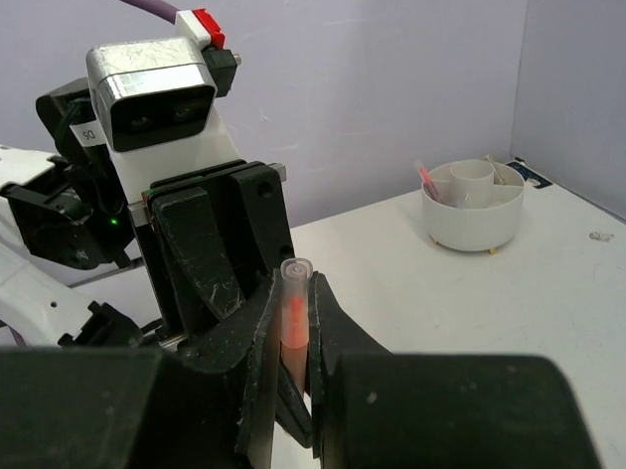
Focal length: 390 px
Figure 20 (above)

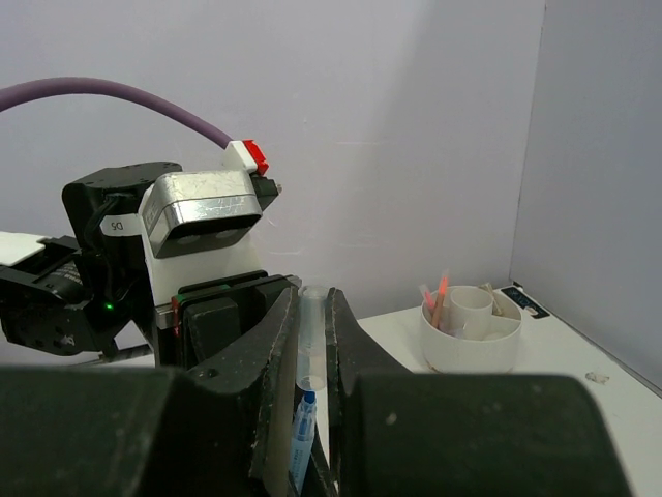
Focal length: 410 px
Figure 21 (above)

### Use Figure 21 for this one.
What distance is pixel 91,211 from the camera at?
Approximately 9.3 inches.

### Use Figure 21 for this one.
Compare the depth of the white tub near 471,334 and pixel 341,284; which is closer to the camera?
The white tub near 471,334.

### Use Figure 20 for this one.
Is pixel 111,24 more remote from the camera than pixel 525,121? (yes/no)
No.

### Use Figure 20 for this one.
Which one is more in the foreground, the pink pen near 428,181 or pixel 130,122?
Pixel 130,122.

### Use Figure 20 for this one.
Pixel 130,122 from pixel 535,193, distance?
Approximately 28.7 inches.

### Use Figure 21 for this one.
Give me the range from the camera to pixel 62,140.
Approximately 22.2 inches.

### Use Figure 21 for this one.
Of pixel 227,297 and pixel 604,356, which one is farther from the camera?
Pixel 604,356.

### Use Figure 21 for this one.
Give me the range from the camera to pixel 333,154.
Approximately 26.7 inches.

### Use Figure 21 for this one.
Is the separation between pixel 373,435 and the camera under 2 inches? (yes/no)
Yes.

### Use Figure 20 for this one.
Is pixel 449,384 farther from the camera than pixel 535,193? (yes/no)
No.

